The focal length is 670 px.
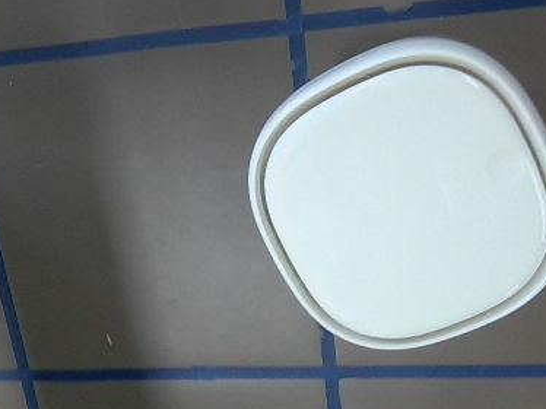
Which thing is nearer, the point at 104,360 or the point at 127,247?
the point at 127,247

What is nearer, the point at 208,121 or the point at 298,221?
the point at 298,221

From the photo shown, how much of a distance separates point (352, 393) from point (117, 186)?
21.6cm

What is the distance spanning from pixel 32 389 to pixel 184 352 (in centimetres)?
13.3

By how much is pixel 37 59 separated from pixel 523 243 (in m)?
0.330

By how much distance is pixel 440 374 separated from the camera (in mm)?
449

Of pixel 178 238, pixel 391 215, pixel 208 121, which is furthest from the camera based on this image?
pixel 178 238

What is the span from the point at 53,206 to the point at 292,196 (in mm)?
245

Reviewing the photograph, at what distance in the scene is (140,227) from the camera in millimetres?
470

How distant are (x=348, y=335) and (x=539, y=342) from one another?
0.182m

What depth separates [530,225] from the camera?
0.275m

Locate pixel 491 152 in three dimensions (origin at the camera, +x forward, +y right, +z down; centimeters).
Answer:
(27.1, 8.9, -2.1)

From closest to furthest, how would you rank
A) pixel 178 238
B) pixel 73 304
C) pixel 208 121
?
pixel 208 121 → pixel 178 238 → pixel 73 304

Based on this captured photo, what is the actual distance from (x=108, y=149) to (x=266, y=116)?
0.366 feet

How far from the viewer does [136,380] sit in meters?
0.508

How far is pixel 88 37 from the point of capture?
438mm

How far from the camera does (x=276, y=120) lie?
29.2 cm

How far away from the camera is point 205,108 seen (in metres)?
0.435

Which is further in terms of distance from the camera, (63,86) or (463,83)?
(63,86)

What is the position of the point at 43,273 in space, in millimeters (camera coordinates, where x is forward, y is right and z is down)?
(500, -166, 50)

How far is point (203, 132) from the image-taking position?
44.0 centimetres

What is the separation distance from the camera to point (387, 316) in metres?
0.302

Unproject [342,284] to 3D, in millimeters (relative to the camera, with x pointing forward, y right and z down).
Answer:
(303, 31, 36)
